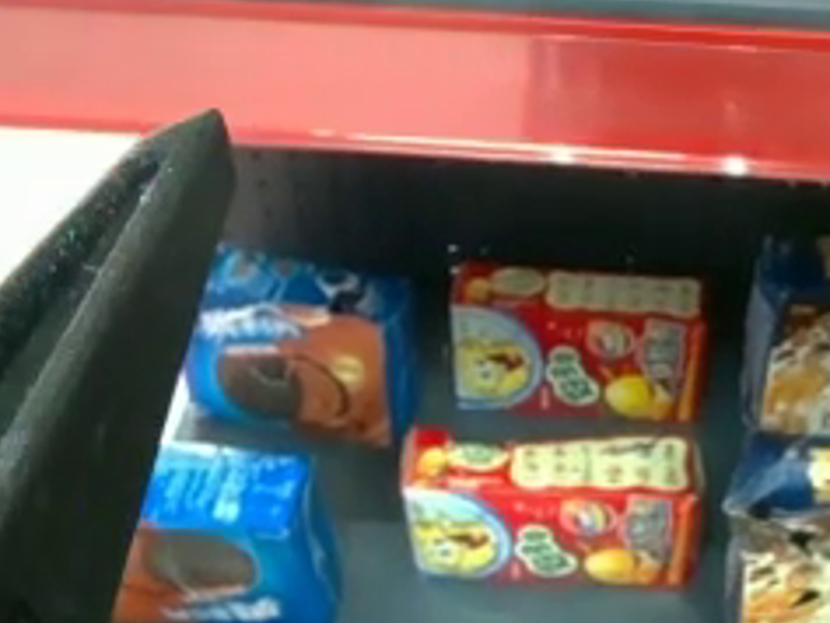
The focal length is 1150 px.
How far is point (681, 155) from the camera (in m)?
0.326
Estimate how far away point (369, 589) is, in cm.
64.1
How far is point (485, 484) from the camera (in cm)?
59.5
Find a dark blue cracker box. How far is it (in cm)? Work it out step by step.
Position in the image: (295, 362)
Opposite edges: (293, 427), (319, 268)
Size in pixels = √((319 - 293)² + (427 - 268)²) = 161 px
Physical size ≈ 10.1 cm
Distance = focal length · physical size / size in pixels = 1150 · 10.1 / 161 = 72.1 cm
